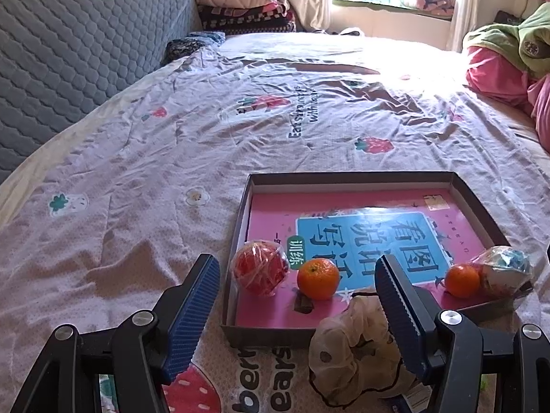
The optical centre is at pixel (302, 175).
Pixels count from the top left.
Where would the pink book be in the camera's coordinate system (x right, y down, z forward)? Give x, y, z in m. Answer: (-0.036, 0.036, 0.370)
